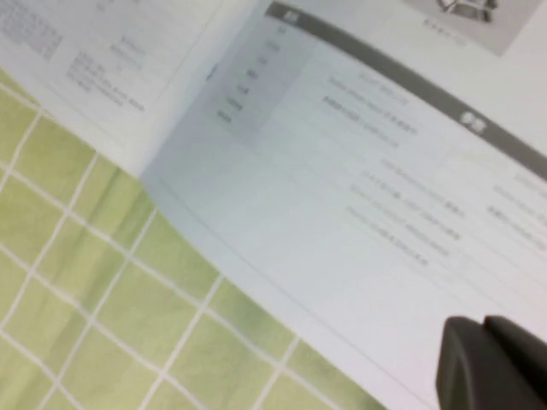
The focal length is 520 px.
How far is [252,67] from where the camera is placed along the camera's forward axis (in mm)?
249

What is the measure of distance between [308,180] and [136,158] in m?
0.10

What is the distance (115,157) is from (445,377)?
0.21m

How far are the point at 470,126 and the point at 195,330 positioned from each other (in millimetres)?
155

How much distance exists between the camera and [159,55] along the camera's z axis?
268 mm

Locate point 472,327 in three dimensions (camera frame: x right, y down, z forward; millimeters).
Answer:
(42, 23, 109)

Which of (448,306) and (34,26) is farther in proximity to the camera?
(34,26)

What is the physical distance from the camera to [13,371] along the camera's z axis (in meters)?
0.28

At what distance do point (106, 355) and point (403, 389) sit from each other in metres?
0.15

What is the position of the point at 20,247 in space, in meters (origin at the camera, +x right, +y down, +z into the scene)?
(-0.140, 0.017, 0.292)

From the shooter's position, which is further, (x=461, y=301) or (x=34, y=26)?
(x=34, y=26)

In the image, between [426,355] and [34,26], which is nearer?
[426,355]

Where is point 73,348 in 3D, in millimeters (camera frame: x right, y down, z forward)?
(-105, 70, 276)

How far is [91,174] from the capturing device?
27.9cm

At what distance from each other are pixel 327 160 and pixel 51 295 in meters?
0.17

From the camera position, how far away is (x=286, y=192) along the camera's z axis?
9.39 inches

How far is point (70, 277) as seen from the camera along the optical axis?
11.01 inches

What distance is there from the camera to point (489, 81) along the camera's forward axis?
0.21m

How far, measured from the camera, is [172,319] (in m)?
0.26

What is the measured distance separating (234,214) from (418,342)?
100mm

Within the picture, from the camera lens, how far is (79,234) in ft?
0.92
